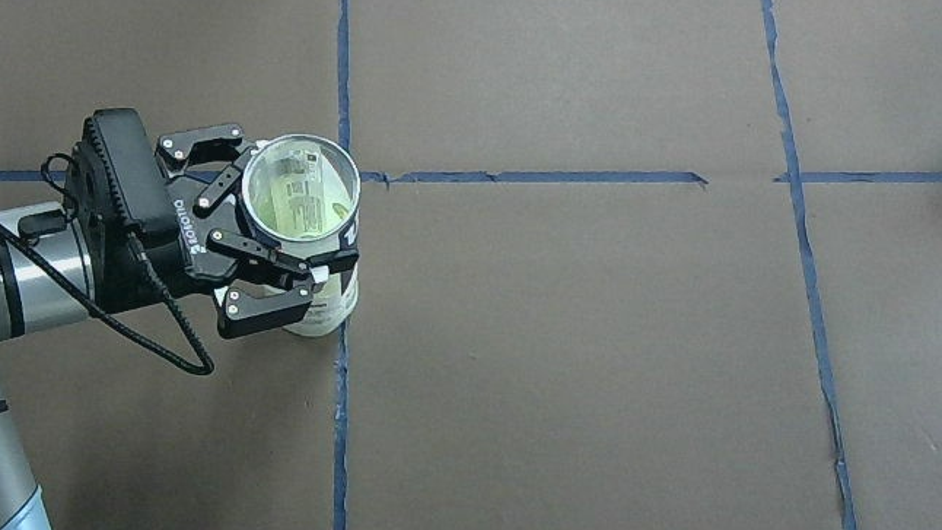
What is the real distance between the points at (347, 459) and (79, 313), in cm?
28.1
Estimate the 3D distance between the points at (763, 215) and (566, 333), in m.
0.210
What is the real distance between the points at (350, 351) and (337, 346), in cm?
1.1
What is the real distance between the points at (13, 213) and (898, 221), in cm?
73.1
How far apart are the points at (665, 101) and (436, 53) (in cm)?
21.3
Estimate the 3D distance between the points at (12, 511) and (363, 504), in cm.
26.5
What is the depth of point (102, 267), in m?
0.584
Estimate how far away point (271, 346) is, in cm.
84.7
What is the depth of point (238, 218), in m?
0.659
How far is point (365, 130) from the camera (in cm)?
91.4
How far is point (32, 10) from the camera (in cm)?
95.3
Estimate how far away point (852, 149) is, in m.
0.906
